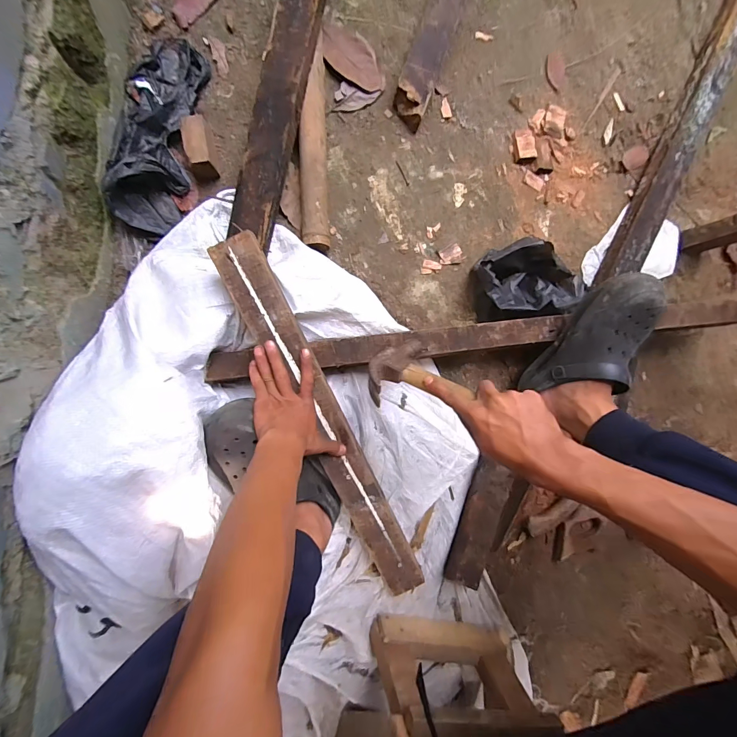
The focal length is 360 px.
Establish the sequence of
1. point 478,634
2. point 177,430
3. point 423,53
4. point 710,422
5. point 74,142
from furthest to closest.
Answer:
point 710,422 → point 478,634 → point 423,53 → point 74,142 → point 177,430

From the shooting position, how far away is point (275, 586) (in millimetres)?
249

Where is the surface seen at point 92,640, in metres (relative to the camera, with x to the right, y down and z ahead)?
(-0.408, 0.402, 0.534)

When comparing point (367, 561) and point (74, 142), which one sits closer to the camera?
point (74, 142)

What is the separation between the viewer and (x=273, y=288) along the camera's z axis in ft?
1.624

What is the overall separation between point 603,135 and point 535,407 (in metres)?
0.665

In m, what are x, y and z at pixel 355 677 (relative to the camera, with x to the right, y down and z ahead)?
(-0.023, 0.558, 0.653)

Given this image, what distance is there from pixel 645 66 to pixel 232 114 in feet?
2.653

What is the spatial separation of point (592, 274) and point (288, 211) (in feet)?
1.951

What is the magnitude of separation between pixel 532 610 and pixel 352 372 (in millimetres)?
626

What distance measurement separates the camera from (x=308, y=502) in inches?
20.54

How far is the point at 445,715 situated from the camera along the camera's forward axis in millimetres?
505

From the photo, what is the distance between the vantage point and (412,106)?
2.058 feet

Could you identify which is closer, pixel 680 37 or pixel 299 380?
pixel 299 380

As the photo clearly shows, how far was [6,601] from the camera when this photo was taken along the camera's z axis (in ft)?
1.468

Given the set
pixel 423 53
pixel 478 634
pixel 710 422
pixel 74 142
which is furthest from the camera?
pixel 710 422

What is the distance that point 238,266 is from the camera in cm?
48.3

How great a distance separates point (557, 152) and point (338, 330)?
55.5 centimetres

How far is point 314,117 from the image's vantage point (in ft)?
1.910

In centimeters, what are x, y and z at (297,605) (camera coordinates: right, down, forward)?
(-8.1, 26.9, 40.9)

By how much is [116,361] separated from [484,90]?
776mm

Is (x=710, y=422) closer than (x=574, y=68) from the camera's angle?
No

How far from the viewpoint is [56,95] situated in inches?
18.21
